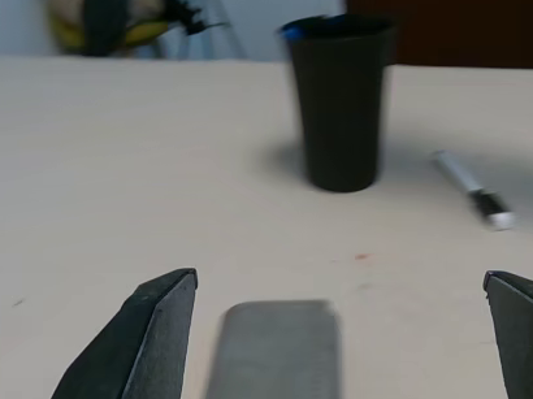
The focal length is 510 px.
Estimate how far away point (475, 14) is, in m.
1.782
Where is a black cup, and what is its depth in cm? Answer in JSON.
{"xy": [339, 53], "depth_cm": 32.2}
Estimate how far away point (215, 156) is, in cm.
46.7
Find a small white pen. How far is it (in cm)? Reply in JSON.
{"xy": [495, 213], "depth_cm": 33.2}
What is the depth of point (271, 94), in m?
0.603
